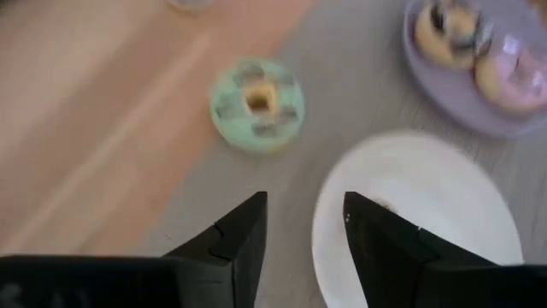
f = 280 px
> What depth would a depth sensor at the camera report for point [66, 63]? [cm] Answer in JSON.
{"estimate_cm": 24.5}
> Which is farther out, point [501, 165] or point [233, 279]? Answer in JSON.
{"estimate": "point [501, 165]"}
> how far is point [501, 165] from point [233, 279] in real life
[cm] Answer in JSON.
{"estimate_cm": 36.2}
